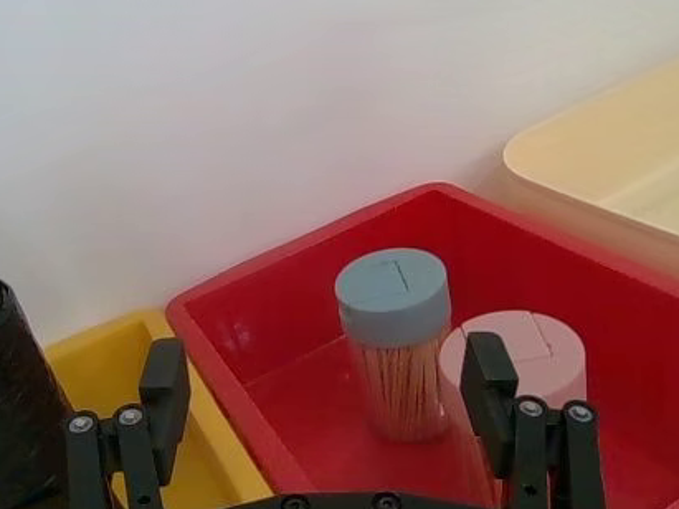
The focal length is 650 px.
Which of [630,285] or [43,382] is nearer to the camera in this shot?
[43,382]

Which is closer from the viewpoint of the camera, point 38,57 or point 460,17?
point 38,57

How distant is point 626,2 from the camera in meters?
0.47

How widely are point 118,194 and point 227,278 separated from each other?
0.08 m

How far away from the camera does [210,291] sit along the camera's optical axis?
358mm

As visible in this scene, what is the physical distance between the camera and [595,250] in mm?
327

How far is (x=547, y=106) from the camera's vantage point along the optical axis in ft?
1.52

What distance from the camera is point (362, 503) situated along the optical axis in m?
0.12

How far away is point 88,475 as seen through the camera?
131 mm

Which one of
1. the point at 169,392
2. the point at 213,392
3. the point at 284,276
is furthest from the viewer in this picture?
the point at 284,276

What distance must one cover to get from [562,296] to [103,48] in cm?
25.9

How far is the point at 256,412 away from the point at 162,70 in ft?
0.58

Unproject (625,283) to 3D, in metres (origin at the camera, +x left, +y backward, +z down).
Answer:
(-0.131, -0.304, 0.014)

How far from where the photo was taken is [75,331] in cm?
34.5

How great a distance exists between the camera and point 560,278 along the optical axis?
341mm

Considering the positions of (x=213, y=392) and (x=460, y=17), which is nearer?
(x=213, y=392)

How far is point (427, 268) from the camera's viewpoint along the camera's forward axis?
0.31m

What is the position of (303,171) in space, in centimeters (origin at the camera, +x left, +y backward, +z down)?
(2.1, -38.3, -4.8)

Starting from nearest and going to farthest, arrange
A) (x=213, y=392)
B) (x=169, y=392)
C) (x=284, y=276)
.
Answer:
1. (x=169, y=392)
2. (x=213, y=392)
3. (x=284, y=276)

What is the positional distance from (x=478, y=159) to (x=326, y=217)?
0.12 meters

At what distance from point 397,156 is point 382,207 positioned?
34 millimetres

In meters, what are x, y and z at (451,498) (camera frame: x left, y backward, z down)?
(-0.051, -0.295, 0.112)

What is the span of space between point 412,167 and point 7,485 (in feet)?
1.02
